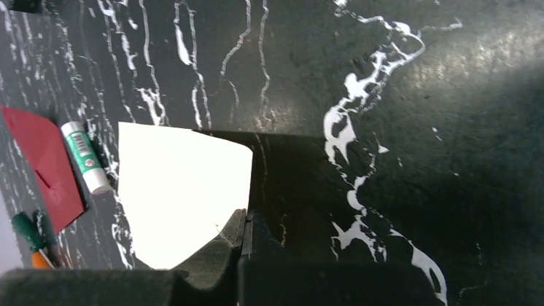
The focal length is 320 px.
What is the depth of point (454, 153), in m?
0.122
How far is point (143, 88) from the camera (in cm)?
25.1
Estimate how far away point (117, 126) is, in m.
0.291
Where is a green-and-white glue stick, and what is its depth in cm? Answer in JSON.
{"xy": [89, 165], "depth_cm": 31.8}
